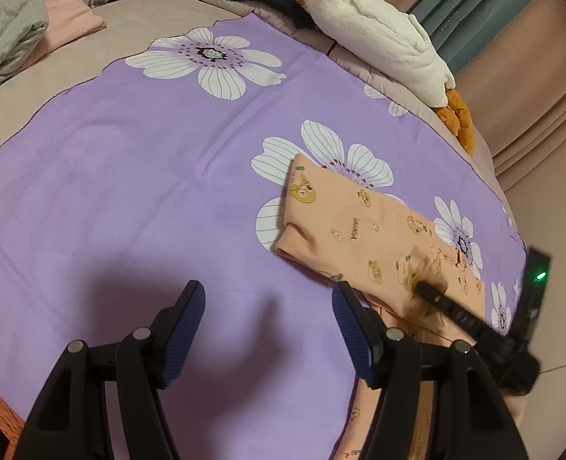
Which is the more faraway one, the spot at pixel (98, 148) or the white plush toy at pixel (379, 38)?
white plush toy at pixel (379, 38)
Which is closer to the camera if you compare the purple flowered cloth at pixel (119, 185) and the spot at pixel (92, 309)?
spot at pixel (92, 309)
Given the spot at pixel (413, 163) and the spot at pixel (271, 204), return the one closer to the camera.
spot at pixel (271, 204)
